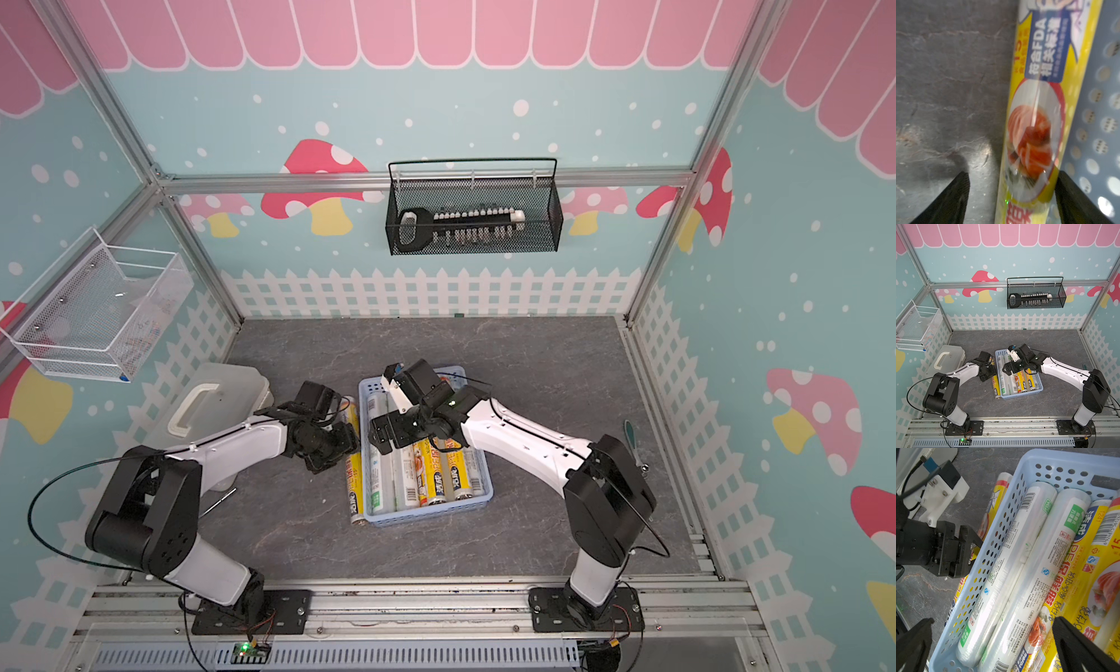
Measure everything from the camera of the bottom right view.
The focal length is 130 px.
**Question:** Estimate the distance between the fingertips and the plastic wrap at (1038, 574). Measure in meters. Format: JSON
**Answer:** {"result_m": 0.113}

